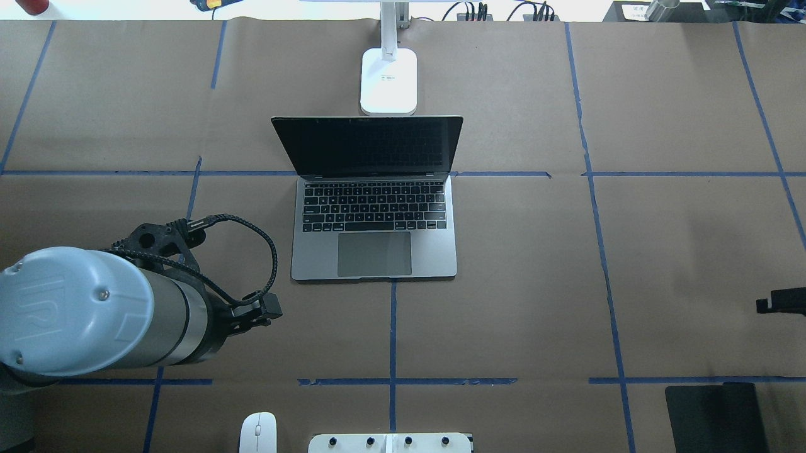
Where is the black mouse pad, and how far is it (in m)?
(728, 417), 0.738 m
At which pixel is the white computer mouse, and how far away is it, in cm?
(259, 430), 70.7 cm
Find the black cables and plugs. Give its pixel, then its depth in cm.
(542, 12), 113.5 cm
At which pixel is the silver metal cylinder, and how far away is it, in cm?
(657, 9), 107.6 cm
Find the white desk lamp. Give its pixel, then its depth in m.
(388, 73), 0.960 m
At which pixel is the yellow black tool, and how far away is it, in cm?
(205, 5), 119.1 cm
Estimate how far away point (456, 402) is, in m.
0.74
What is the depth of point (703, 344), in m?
0.79
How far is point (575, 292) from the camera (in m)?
0.82
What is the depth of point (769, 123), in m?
0.94
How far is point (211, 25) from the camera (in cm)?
103.0
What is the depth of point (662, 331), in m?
0.79
